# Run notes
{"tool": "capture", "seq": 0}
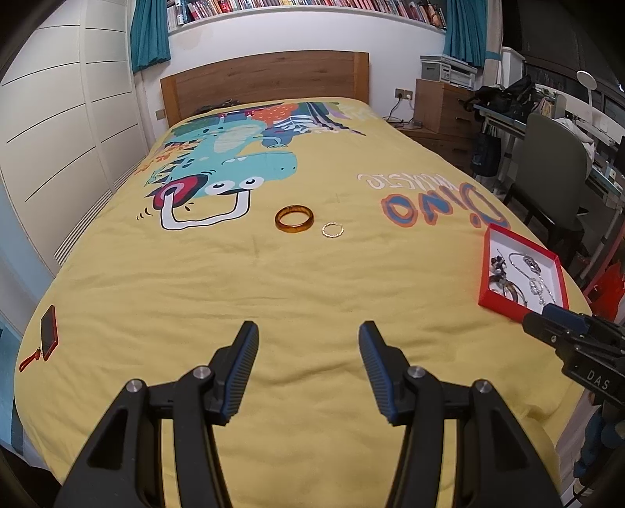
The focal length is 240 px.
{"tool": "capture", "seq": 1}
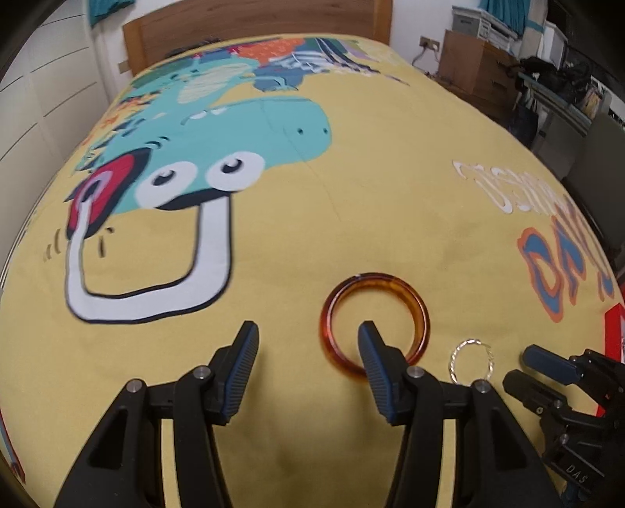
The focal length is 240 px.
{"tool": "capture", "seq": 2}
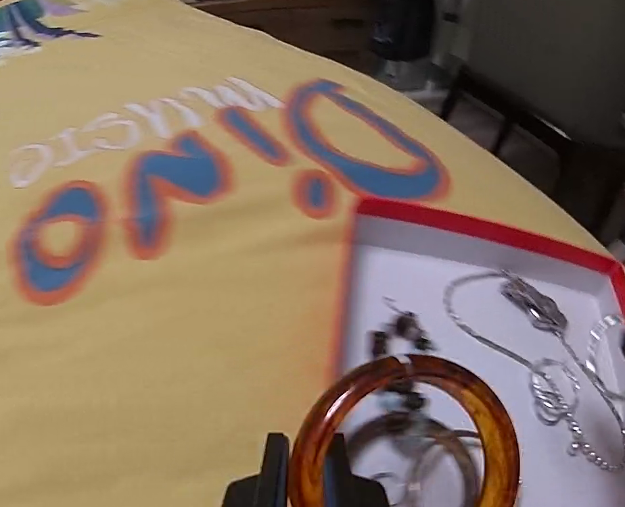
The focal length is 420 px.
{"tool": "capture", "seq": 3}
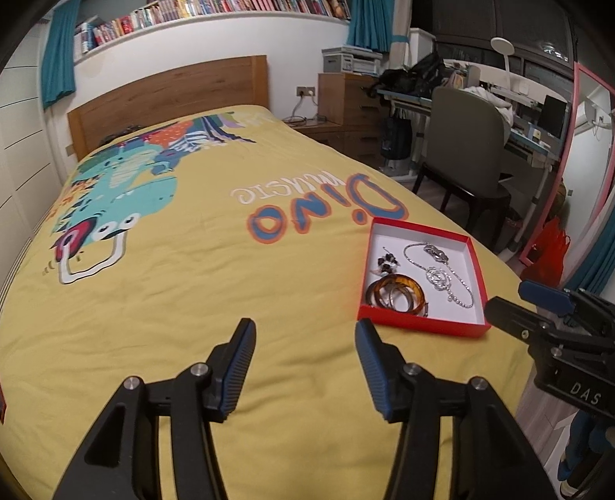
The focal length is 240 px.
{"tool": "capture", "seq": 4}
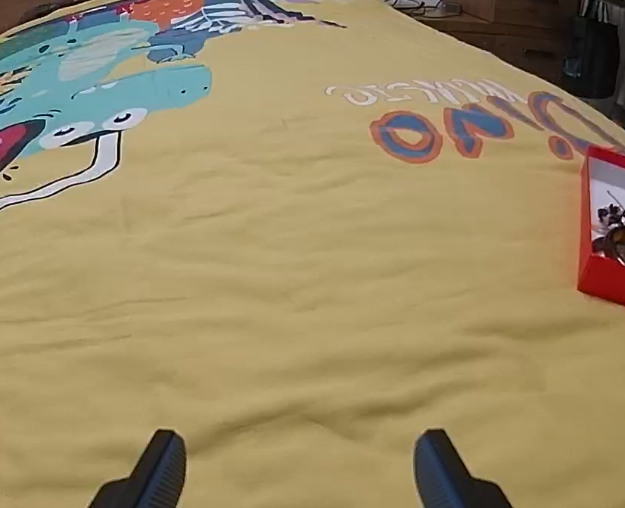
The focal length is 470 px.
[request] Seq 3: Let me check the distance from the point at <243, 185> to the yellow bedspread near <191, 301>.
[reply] 379 mm
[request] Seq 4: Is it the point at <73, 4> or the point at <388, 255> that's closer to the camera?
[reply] the point at <388, 255>
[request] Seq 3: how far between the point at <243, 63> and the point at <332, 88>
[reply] 701 mm
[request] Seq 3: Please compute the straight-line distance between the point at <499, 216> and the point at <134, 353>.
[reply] 1594 mm
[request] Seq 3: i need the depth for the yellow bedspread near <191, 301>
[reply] 328 mm
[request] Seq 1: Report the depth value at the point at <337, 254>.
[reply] 182 mm
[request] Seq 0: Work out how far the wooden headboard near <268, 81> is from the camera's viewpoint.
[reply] 1343 mm
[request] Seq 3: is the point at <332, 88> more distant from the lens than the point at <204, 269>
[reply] yes
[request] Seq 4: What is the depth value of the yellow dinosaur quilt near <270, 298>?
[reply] 323 mm
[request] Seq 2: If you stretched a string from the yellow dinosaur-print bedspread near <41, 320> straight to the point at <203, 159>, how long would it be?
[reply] 173 mm
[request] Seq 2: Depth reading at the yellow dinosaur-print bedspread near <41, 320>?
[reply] 211 mm
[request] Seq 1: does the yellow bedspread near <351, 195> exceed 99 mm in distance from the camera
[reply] yes
